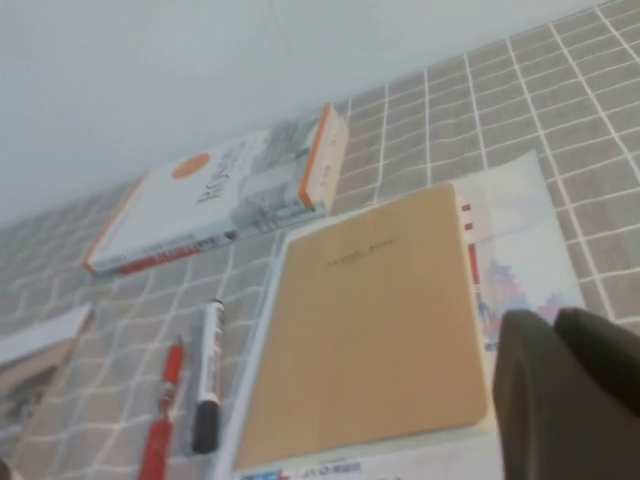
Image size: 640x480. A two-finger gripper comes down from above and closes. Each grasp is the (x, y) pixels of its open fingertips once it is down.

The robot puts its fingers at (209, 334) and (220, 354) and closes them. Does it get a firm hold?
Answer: No

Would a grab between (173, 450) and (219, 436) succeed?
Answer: No

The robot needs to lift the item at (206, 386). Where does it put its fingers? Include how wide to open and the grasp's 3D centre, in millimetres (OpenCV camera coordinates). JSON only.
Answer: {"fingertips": [[187, 375], [239, 354]], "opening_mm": 43, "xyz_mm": [-72, 86, 439]}

